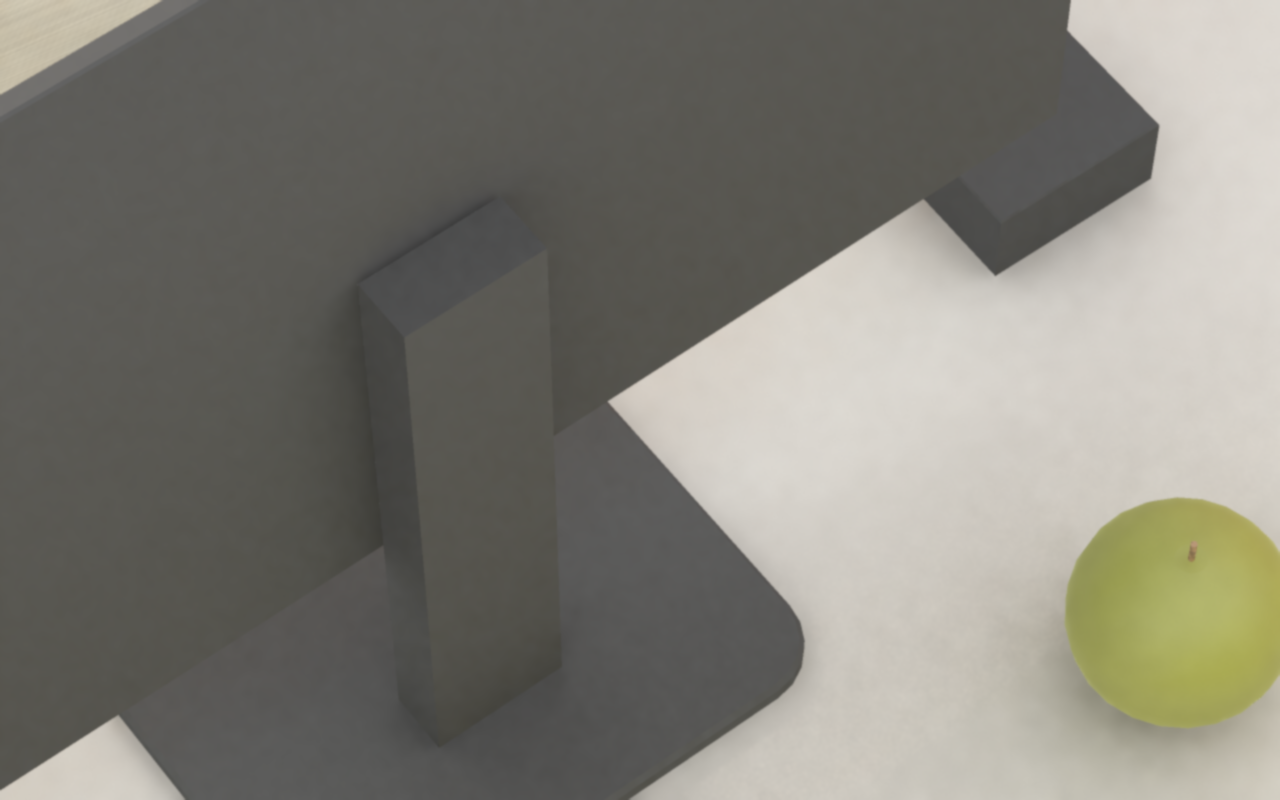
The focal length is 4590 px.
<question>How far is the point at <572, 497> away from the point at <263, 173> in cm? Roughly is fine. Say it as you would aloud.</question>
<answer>Thirty-eight centimetres.</answer>
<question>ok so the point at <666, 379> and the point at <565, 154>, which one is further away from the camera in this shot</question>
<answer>The point at <666, 379>.</answer>
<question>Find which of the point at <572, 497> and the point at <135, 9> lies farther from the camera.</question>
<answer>The point at <135, 9>.</answer>
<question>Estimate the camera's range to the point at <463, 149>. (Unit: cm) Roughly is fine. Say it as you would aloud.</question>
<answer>One hundred forty-two centimetres.</answer>
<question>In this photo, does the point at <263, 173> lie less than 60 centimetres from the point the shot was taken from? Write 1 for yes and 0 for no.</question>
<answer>0</answer>
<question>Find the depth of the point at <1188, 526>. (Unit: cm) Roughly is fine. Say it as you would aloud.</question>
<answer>One hundred sixty-two centimetres.</answer>
